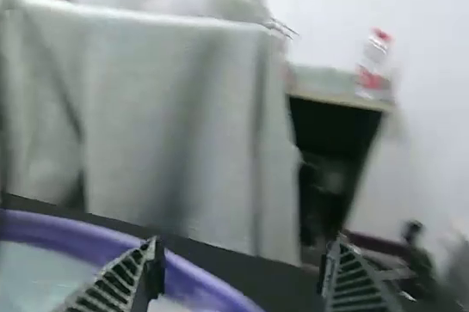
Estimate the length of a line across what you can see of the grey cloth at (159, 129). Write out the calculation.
Actual span ≈ 41.2 cm
Edges: (9, 110), (294, 146)
Apparent span = √((294 - 9)² + (146 - 110)²) = 287 px
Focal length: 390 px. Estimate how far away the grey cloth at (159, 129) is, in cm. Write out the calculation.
Distance = focal length · actual span / apparent span = 390 · 41.2 / 287 = 56.0 cm
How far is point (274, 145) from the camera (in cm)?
53.1
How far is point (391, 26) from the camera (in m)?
1.33
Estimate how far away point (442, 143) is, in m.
1.41
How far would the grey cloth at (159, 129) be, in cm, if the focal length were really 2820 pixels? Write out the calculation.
Distance = focal length · actual span / apparent span = 2820 · 41.2 / 287 = 404.8 cm
